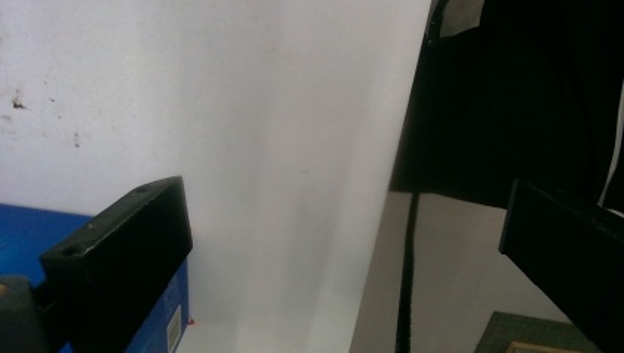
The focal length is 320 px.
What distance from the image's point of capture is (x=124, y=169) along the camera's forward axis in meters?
0.227

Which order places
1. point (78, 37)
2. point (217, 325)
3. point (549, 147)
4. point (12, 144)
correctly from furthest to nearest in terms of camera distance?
point (549, 147)
point (217, 325)
point (12, 144)
point (78, 37)

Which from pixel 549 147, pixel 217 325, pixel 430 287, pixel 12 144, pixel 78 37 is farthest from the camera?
pixel 430 287

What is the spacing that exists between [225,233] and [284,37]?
14.6 cm

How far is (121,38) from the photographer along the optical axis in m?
0.196

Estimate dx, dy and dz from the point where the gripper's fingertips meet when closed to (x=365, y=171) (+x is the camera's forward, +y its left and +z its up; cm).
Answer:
(11.3, -2.8, 0.6)

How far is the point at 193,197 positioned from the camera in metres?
0.234

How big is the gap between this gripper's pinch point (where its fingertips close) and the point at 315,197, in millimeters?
121

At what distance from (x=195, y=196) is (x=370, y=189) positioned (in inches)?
5.01

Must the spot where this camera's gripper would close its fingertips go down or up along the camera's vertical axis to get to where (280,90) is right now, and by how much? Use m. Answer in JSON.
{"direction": "up", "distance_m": 0.058}

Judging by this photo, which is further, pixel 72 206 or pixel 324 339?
pixel 324 339

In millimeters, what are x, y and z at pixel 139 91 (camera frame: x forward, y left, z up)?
(207, 113, 55)

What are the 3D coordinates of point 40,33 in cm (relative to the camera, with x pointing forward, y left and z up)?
(19.6, 16.7, 8.9)

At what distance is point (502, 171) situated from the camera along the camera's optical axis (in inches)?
13.48

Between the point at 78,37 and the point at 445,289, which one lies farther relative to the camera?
the point at 445,289

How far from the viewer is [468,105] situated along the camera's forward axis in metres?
0.322

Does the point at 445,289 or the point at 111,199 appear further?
the point at 445,289

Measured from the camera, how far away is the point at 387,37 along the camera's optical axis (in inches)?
7.64

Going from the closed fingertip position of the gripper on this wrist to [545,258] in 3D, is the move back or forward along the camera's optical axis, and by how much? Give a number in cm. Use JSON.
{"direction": "back", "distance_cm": 3.3}

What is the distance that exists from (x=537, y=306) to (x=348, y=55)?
120.7 centimetres

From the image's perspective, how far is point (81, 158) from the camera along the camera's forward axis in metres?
0.224

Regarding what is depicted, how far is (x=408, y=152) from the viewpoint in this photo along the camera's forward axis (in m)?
0.345

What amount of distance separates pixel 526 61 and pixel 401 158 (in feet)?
0.487

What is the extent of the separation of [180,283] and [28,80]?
0.169 meters

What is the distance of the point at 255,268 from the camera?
25.5 cm

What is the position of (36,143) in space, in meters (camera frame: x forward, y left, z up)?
(0.221, 0.193, 0.023)

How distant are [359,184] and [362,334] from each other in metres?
1.017
